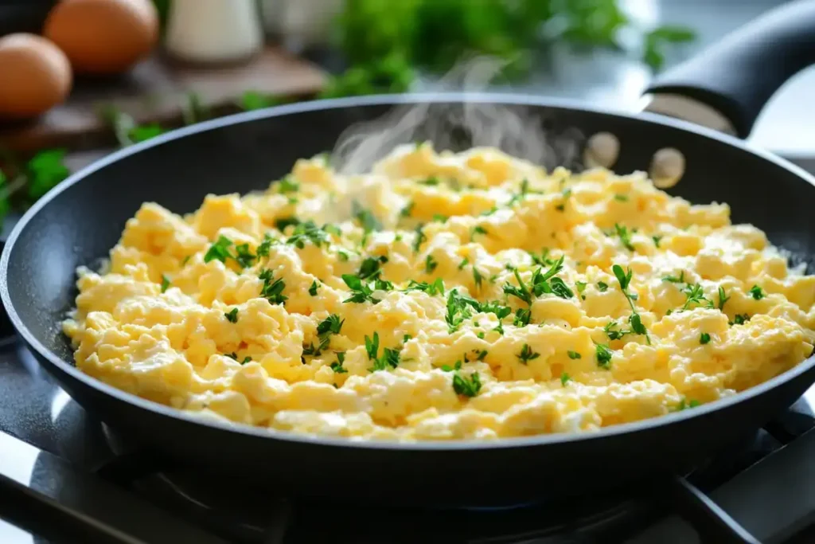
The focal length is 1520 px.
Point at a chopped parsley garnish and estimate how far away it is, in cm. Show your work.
Position in the image: (631, 299)
Edge pixels: (618, 264), (649, 344)
Span in pixels = sqrt((649 - 618)**2 + (344 - 264)**2) = 86 px
True span ~ 2.7 cm
Depth = focal length * true span / span in pixels = 1520 * 2.7 / 86 = 47.7 cm
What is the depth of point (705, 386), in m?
0.439
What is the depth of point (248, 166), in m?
0.581
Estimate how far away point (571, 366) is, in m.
0.451
